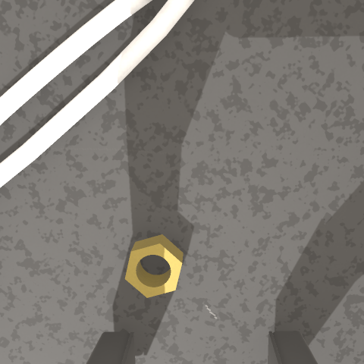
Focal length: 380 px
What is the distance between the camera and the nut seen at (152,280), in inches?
4.8 inches
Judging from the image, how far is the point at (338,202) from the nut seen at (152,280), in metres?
0.064 metres
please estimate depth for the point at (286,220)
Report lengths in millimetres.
119 millimetres
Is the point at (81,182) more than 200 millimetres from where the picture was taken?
No
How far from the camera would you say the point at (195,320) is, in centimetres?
12.8 centimetres
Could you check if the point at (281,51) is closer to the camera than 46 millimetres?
No
